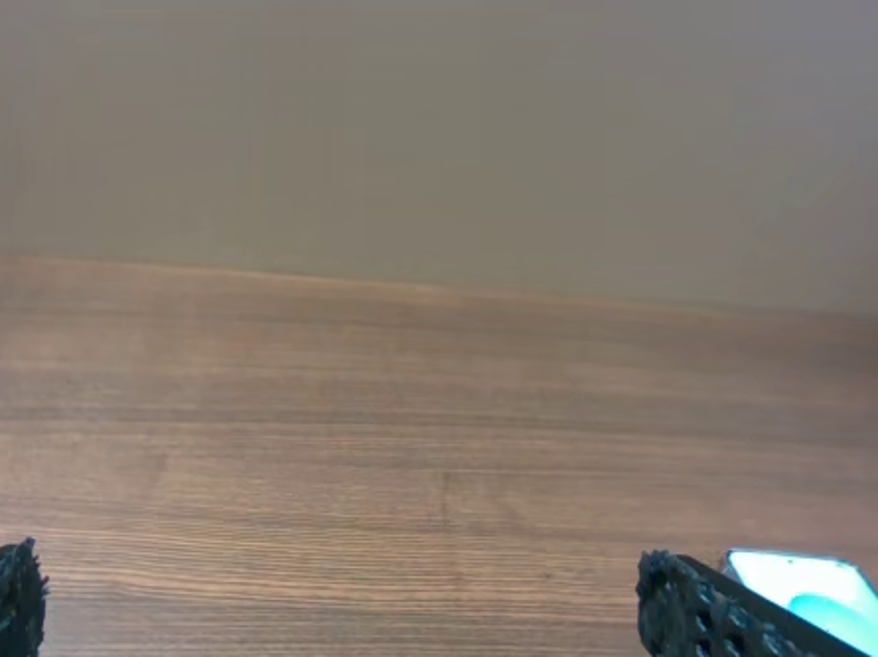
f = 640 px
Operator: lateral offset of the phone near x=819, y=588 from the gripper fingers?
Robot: 23.5 cm right to line up with the phone near x=819, y=588.
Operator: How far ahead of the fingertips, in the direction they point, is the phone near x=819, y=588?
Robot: It's 16.5 cm.
